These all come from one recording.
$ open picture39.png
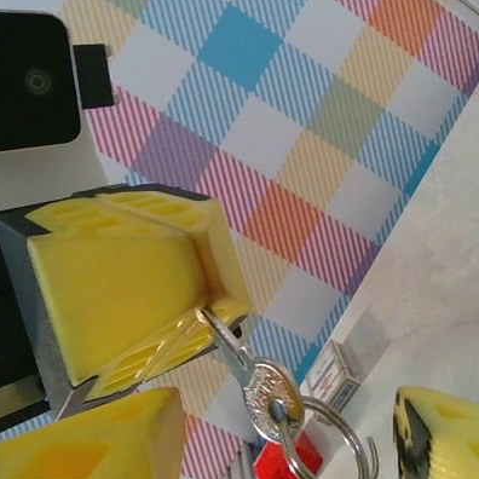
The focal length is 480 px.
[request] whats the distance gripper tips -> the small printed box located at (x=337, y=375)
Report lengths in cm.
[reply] roughly 44.4 cm
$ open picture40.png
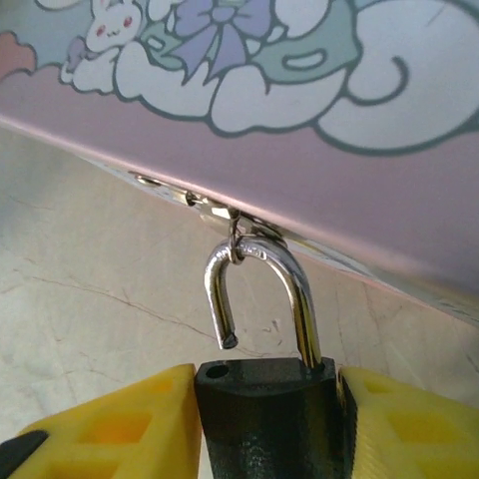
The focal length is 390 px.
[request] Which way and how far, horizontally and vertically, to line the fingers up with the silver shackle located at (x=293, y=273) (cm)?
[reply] right 0.4 cm / up 3.3 cm
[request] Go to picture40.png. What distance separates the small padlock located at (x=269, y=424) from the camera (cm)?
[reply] roughly 7.5 cm
